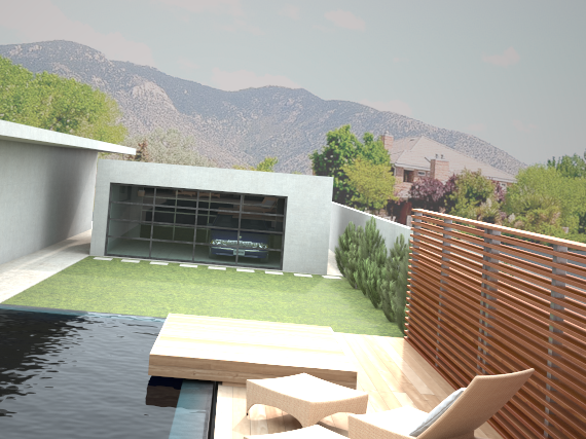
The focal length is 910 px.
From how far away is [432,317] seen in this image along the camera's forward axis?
11061 mm

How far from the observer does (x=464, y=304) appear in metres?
9.69

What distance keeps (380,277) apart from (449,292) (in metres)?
9.40

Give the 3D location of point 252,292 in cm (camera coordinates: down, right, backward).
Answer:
(163, -94, -2098)

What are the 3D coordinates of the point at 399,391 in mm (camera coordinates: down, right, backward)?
(1691, 1044, -9514)

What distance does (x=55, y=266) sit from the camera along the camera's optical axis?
73.2ft

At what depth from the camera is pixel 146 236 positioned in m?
26.2

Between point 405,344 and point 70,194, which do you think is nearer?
point 405,344

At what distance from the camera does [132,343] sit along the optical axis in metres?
10.6

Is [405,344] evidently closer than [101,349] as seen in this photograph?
No

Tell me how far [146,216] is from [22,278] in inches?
270

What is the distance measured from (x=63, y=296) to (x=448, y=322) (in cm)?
961

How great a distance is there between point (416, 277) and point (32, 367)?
17.2 ft

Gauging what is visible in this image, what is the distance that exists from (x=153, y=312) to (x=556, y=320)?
10.7 m

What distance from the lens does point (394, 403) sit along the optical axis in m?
8.98

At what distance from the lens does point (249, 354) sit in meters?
9.38

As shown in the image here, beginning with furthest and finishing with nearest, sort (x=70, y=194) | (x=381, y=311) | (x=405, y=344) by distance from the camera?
1. (x=70, y=194)
2. (x=381, y=311)
3. (x=405, y=344)

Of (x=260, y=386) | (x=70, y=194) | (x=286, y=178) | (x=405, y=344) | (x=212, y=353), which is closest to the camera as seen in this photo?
(x=260, y=386)

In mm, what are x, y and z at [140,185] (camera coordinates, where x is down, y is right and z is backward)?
(-963, -4410, -26097)

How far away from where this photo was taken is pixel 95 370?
9088 millimetres

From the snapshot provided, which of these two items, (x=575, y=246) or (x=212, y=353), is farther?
(x=212, y=353)

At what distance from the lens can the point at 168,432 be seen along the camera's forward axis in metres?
7.31

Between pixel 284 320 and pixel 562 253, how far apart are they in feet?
35.1
